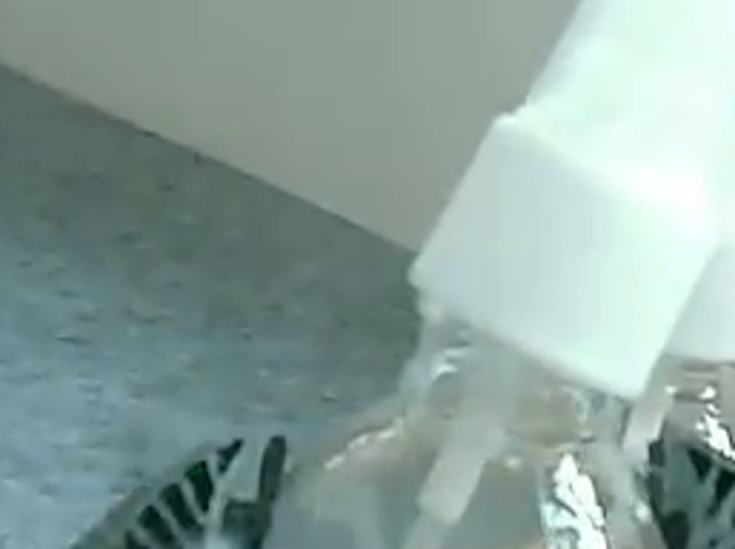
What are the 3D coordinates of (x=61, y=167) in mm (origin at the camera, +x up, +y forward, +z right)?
(40, 487, -111)

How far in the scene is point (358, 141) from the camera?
0.49m

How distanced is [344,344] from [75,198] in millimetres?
129

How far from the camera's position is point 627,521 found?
0.12 metres

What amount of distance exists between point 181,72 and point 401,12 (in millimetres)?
115

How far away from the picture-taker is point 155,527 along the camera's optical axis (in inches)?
4.17

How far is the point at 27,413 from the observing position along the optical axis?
320 millimetres

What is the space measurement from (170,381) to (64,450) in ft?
0.15

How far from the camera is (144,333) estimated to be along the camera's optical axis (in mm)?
370

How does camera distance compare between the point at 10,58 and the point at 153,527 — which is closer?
the point at 153,527

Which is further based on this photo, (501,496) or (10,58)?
(10,58)

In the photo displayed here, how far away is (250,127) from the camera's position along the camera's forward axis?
1.707ft

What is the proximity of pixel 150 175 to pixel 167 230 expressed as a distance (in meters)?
0.06

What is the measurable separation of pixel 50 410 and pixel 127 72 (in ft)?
0.87

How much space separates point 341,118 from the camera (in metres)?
0.49

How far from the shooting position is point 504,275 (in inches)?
4.62

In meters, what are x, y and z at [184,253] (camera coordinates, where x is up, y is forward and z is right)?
(0.007, 0.431, -0.059)

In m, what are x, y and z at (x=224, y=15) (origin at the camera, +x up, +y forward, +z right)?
(0.103, 0.520, -0.057)

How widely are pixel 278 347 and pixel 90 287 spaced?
0.06 m

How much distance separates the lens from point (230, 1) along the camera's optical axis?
516 millimetres
